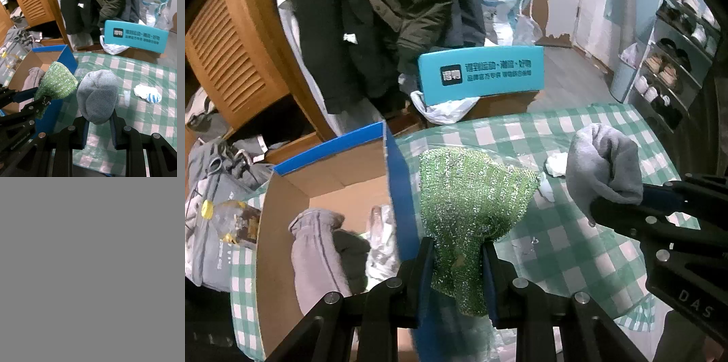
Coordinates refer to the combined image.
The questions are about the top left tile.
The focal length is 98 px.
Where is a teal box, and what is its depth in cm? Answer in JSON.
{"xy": [135, 36], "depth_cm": 43.0}
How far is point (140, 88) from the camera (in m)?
0.287
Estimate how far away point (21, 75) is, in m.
0.320
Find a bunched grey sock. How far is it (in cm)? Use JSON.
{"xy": [98, 94], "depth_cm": 9.7}
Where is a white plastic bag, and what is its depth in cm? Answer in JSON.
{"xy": [113, 46], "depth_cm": 49.5}
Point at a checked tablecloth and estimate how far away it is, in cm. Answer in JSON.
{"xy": [158, 109], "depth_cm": 27.5}
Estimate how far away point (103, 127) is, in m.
0.269
